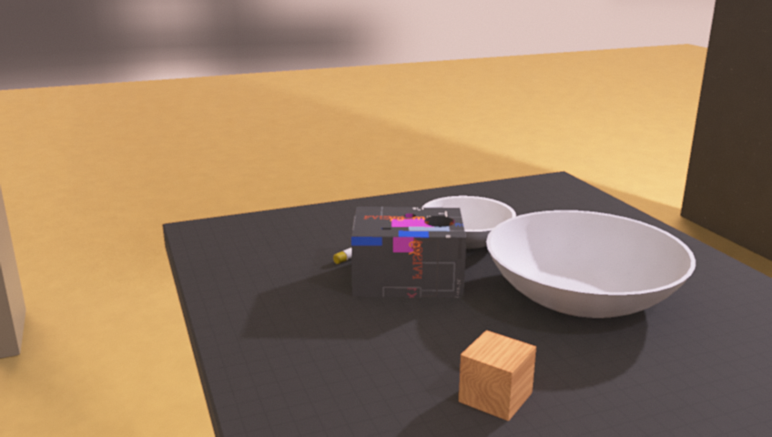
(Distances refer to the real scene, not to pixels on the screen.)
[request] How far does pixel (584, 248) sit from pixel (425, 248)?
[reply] 17.0 cm
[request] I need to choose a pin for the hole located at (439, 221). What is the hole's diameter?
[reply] 2.8 cm
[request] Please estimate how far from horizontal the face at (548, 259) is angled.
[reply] 35°
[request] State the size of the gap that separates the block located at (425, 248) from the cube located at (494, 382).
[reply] 11.8 cm
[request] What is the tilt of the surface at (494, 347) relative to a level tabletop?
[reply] 0°
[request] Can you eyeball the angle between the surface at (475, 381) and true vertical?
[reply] 0°
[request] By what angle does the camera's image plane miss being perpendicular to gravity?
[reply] 68°
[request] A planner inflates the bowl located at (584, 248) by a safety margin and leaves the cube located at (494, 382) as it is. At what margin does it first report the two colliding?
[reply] 7.5 cm
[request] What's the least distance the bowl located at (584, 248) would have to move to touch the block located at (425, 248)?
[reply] 1.9 cm
